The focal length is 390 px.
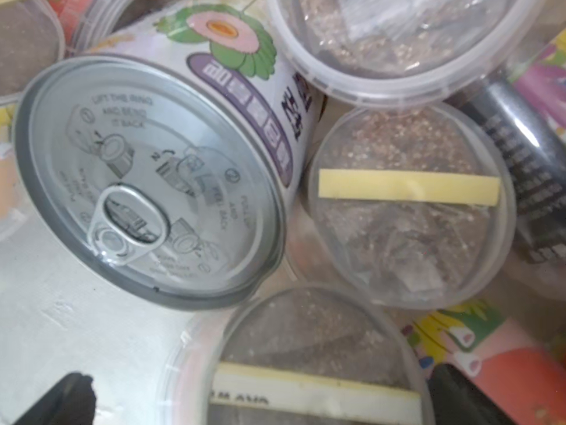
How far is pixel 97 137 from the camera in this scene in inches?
4.36

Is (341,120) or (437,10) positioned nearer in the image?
(437,10)

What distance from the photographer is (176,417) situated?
0.610 ft

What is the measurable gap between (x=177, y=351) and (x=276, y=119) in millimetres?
124

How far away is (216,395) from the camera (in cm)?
9.8

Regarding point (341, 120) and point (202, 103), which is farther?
point (341, 120)

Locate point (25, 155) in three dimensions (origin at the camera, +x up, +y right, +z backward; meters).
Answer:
(0.017, -0.081, -0.118)

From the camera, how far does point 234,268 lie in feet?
0.417

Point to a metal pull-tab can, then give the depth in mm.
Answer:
(150,178), 114 mm

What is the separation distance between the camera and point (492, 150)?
117mm

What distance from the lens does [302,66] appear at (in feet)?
0.357

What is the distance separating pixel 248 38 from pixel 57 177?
0.240 ft

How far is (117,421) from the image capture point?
7.41 inches

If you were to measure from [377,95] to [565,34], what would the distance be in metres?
0.060

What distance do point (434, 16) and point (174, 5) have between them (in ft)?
0.266

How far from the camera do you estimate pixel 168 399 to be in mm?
187

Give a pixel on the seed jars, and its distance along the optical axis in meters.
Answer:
(412, 201), 0.116 meters

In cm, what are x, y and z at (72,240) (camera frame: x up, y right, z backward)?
(-0.8, -7.2, -13.1)
